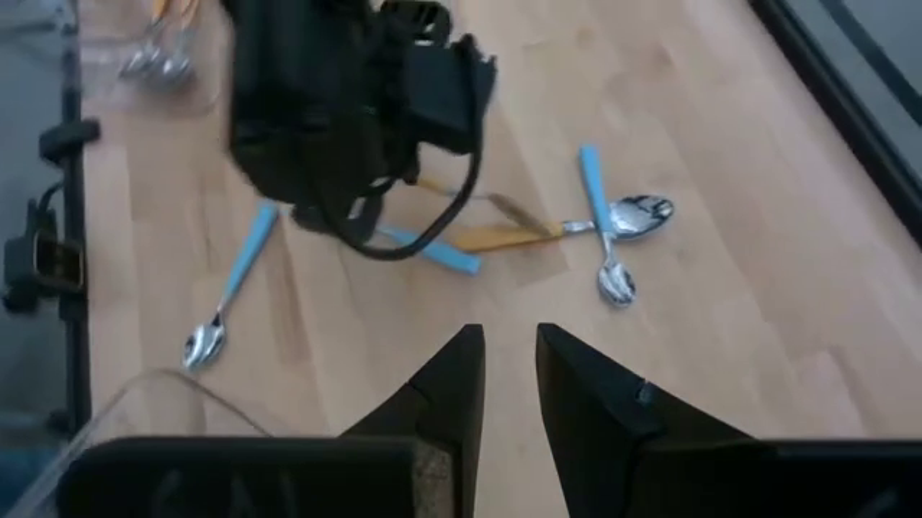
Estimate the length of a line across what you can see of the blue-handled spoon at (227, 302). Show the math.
Real span ≈ 15.5 cm
Edges: (190, 370), (277, 213)
Span in the image = √((277 - 190)² + (370 - 213)²) = 179 px
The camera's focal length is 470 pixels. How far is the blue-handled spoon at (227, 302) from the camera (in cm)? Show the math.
Depth = focal length × real span / span in the image = 470 × 15.5 / 179 = 40.7 cm
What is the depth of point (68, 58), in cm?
51.2
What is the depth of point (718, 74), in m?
0.472
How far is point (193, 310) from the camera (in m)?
0.410
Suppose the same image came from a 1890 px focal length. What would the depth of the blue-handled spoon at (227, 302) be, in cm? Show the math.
Depth = focal length × real span / span in the image = 1890 × 15.5 / 179 = 163.7 cm
